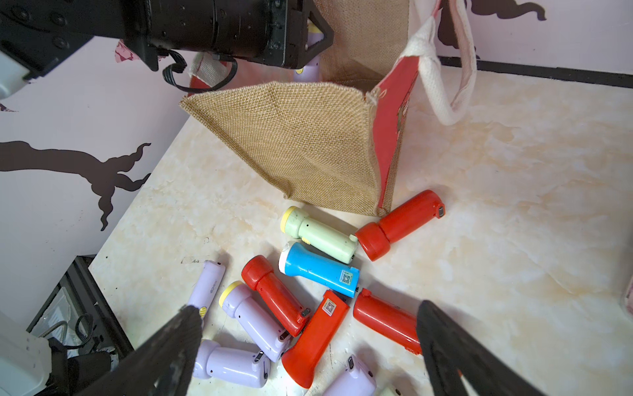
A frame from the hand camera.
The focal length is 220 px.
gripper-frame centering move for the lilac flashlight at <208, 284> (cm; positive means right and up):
-17.3, -21.7
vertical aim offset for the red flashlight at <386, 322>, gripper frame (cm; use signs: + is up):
-16.5
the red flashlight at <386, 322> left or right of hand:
right
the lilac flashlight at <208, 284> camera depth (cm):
38.0
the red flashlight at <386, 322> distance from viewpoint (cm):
26.8
